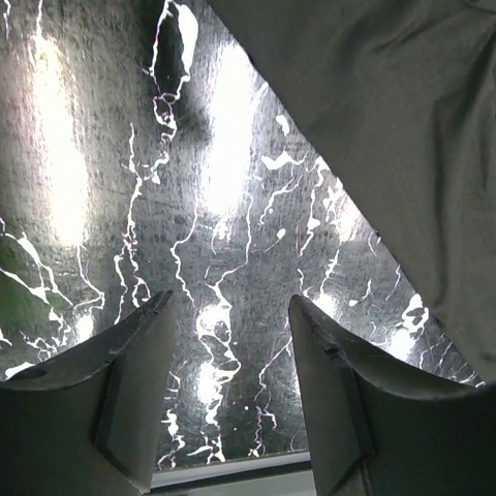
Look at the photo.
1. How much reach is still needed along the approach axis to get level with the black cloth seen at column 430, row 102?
Roughly 12.6 cm
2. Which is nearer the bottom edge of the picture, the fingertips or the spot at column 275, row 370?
The spot at column 275, row 370
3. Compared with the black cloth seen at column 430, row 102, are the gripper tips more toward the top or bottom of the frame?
Bottom
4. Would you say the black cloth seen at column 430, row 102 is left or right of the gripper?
Right
